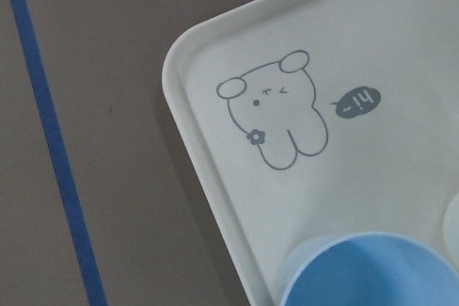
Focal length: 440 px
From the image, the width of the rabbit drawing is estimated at 49 mm.
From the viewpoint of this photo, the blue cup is 235 mm away.
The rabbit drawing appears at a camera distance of 262 mm.
